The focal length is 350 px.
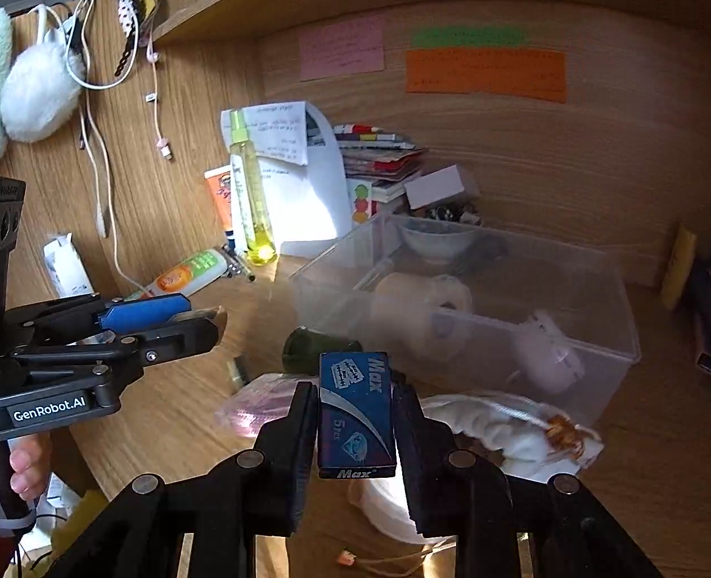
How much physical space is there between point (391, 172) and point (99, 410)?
36.2 cm

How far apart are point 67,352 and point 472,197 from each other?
0.434 metres

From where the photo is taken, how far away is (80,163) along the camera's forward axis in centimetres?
30.3

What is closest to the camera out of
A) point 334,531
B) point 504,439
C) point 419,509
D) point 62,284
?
point 419,509

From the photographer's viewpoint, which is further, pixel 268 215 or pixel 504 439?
pixel 268 215

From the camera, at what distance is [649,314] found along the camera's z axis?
0.292 m

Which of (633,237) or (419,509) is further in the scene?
(633,237)

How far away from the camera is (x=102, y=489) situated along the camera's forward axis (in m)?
0.179

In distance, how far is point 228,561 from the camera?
0.043 metres

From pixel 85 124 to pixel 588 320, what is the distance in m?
0.612

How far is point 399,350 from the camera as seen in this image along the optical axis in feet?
0.844

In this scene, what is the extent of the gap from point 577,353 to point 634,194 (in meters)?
0.287

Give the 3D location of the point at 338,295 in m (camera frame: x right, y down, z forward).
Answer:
(-0.012, 0.004, 0.252)

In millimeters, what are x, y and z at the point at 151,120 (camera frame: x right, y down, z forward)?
(-273, -232, 370)

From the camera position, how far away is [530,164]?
0.375m

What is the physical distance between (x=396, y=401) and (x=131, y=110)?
0.471m

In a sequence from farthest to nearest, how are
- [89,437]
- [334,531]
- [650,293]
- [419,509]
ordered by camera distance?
[650,293] > [89,437] > [334,531] > [419,509]

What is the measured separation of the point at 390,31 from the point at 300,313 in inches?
15.34

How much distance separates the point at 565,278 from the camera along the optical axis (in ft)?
1.000

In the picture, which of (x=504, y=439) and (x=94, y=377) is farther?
(x=504, y=439)

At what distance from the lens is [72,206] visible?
0.310 meters

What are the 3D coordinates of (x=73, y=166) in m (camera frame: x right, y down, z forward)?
(-0.339, -0.154, 0.298)

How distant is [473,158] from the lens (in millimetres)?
413
